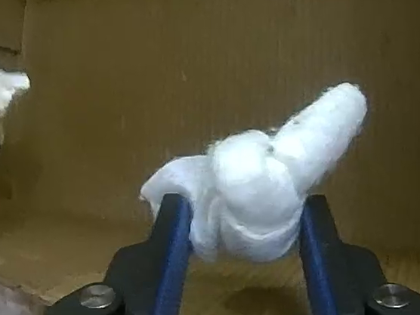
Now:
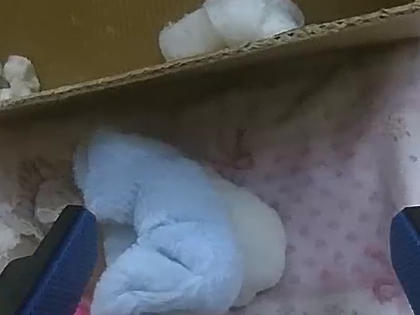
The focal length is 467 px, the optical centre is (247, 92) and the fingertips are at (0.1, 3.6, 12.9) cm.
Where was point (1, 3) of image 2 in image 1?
[40, 72]
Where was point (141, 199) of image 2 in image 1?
out of view
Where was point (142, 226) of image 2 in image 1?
out of view
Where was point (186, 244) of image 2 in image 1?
out of view
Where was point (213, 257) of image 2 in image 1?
out of view
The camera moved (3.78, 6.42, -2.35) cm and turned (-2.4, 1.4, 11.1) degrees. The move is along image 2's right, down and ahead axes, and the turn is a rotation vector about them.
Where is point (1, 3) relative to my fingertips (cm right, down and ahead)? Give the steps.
In image 1: (40, 72)
Lens distortion: too large to triangulate
Depth ≈ 28.1 cm
Right of the camera ≈ -16.7 cm
Down from the camera ≈ -6.1 cm
From the fingertips = (right, down, depth) - fingertips = (-16.7, -6.1, 28.1) - (0.1, 3.6, 12.9) = (-16.8, -9.7, 15.2) cm
Between the fingers? no
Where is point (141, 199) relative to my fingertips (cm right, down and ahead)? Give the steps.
In image 1: out of view, so can't triangulate
Depth ≈ 15.2 cm
Right of the camera ≈ -3.6 cm
Down from the camera ≈ 3.6 cm
From the fingertips = (right, down, depth) - fingertips = (-3.6, 3.6, 15.2) - (0.1, 3.6, 12.9) = (-3.7, 0.0, 2.3) cm
Between the fingers? no
